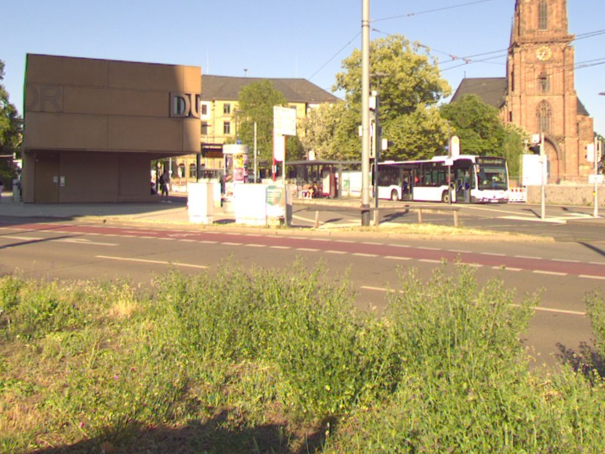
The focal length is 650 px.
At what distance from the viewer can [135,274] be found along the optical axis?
10.7 meters

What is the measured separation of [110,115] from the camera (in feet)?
109

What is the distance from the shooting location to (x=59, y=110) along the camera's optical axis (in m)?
32.2

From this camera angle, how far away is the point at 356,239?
1670 centimetres

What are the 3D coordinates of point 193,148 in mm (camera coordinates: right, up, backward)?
(-6086, 4189, -35250)

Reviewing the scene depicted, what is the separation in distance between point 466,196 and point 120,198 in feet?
66.7

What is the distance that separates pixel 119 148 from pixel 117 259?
22.2 meters

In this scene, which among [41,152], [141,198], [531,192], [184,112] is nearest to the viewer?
[41,152]

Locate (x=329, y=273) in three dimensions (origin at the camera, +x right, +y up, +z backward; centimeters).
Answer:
(44, -74, -1087)

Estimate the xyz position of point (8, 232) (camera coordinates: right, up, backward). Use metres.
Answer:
(-8.94, -0.16, -19.46)

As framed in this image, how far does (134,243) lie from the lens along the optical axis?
50.9 feet

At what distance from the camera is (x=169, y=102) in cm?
3463

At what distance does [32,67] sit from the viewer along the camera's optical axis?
31.6 metres

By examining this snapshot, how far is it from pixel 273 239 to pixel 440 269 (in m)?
5.80

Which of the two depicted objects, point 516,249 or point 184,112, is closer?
point 516,249

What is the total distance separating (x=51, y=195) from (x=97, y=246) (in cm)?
2296

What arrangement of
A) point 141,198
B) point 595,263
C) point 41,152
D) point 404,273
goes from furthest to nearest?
point 141,198, point 41,152, point 595,263, point 404,273

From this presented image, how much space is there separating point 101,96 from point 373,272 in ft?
85.9

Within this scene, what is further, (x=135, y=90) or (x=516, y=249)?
(x=135, y=90)

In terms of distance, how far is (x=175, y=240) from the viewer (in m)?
16.0

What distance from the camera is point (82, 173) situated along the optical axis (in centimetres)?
3627

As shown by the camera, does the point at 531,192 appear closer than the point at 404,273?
No

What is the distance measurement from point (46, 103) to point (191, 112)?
24.9ft
